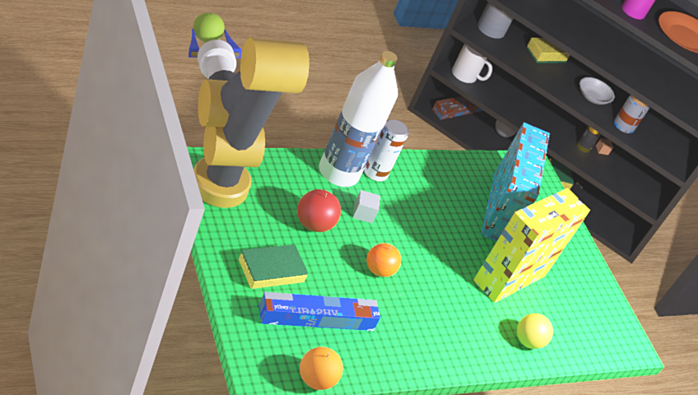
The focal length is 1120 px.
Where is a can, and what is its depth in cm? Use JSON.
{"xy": [386, 150], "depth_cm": 225.4}
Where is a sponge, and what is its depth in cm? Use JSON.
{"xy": [272, 266], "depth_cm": 202.9}
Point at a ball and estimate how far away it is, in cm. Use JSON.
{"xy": [534, 331], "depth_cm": 208.4}
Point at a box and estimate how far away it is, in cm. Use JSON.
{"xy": [516, 179], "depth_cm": 221.6}
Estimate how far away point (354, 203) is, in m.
2.249
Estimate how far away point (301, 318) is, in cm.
197.0
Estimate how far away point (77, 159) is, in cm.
202.1
